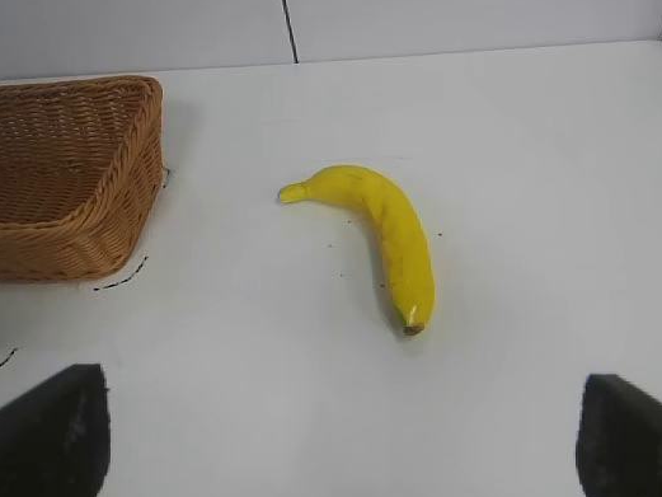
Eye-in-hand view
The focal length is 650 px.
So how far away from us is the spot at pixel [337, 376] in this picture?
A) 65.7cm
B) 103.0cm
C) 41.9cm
C
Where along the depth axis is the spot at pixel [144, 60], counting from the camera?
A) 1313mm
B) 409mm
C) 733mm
C
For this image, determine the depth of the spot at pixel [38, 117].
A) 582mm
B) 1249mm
A
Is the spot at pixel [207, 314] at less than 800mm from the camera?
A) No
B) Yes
B
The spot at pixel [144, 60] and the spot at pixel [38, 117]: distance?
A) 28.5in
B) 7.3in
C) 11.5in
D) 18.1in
B
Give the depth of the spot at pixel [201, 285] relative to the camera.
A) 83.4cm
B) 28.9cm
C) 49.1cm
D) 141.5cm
C
